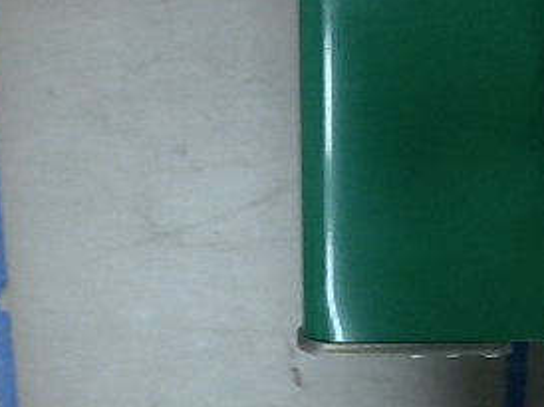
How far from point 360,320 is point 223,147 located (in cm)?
10.8

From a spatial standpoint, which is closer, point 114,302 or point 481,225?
point 481,225

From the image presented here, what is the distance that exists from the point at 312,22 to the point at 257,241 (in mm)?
124

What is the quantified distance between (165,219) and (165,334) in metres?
0.06

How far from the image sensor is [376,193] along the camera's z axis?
1.116 ft

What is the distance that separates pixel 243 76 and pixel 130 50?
50mm

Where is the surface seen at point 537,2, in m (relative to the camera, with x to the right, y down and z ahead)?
(0.095, -0.072, 0.324)

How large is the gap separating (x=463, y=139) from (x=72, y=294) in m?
0.20

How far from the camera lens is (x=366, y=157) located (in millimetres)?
338

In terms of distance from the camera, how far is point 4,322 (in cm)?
43.3

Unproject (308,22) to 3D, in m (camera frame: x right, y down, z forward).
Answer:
(0.013, -0.064, 0.328)

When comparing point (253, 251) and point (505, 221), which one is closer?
point (505, 221)

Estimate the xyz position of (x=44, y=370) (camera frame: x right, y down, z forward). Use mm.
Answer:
(-106, 78, 437)

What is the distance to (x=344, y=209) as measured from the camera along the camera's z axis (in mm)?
342

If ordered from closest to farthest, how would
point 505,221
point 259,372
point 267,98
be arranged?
point 505,221, point 267,98, point 259,372

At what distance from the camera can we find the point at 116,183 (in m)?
0.42

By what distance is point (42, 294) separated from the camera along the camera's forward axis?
1.408 ft

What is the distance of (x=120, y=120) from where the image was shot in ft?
1.34

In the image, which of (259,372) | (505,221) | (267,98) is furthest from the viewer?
(259,372)

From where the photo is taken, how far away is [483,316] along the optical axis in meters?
0.35

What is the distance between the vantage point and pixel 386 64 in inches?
13.01

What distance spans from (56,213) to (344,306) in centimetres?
14.8
